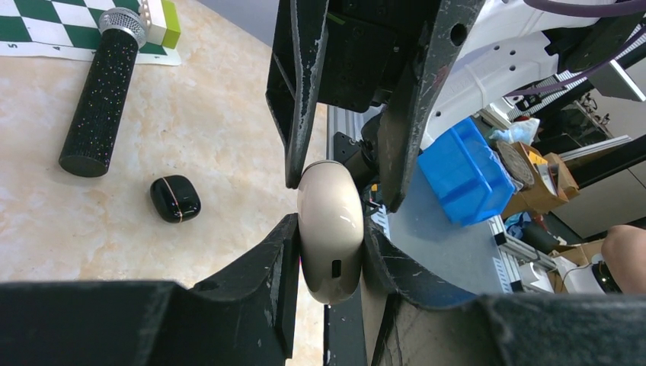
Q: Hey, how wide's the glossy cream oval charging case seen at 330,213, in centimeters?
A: ~2 centimeters
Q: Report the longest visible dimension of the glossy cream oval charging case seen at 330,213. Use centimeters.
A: ~5 centimeters
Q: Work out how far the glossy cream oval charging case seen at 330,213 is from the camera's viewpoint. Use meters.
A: ~0.11 meters
